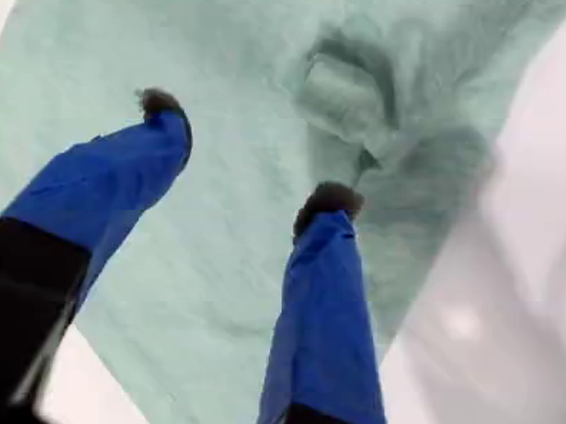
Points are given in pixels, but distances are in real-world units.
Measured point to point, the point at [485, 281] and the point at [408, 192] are 0.04 m apart.
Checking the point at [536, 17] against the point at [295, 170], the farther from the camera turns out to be the point at [295, 170].
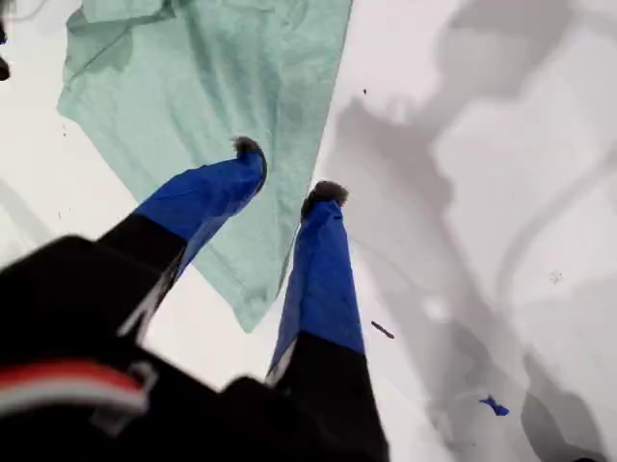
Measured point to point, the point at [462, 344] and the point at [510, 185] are 0.09 m apart.
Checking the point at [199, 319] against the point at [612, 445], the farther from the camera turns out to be the point at [199, 319].
